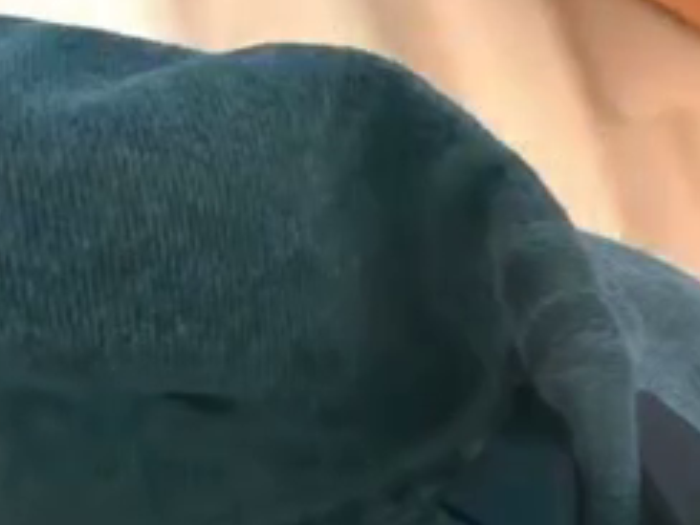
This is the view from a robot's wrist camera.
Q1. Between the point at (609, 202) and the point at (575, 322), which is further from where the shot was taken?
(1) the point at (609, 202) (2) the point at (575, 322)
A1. (1)

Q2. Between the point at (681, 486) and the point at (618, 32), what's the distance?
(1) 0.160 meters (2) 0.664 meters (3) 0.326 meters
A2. (3)

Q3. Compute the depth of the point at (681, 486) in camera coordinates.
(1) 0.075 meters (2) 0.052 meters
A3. (1)

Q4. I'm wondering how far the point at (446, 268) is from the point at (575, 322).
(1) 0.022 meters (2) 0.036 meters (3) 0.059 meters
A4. (1)

